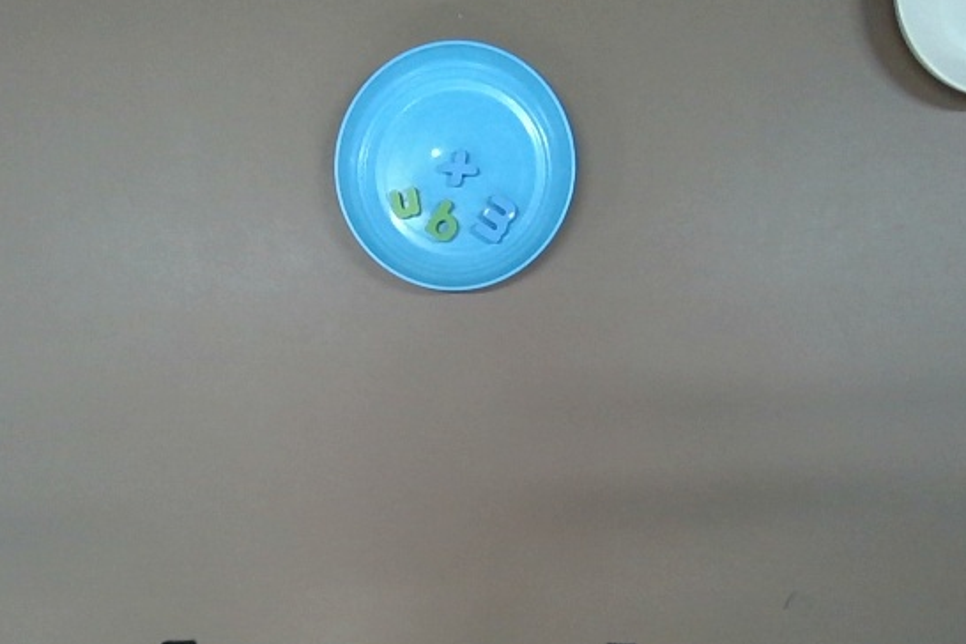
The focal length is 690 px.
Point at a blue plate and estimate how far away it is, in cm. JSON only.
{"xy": [404, 122], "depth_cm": 57.8}
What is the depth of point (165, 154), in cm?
59.4
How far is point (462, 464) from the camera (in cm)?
63.0
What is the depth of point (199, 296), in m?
0.613
